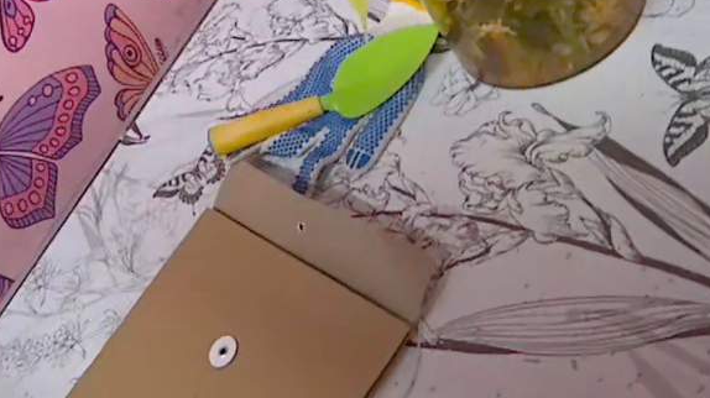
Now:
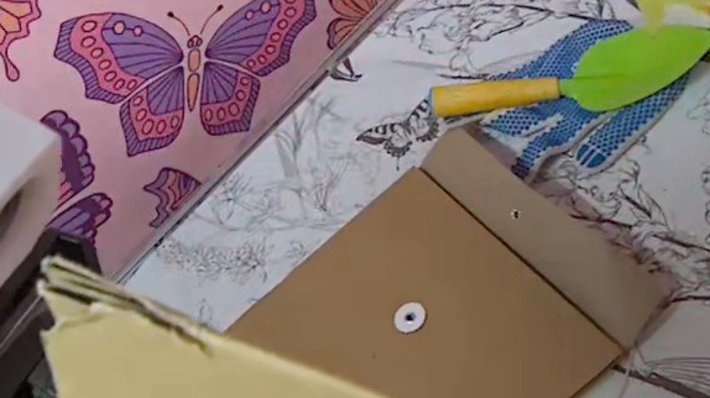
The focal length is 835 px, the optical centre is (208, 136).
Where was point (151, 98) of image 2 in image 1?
out of view
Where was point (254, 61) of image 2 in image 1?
[46, 145]
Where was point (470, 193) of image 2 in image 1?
[259, 219]
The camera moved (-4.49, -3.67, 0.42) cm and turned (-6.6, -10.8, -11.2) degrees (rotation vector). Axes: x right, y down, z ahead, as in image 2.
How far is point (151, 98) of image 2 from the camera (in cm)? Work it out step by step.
Match in image 1: out of view, so can't triangulate
Depth ~ 89.5 cm
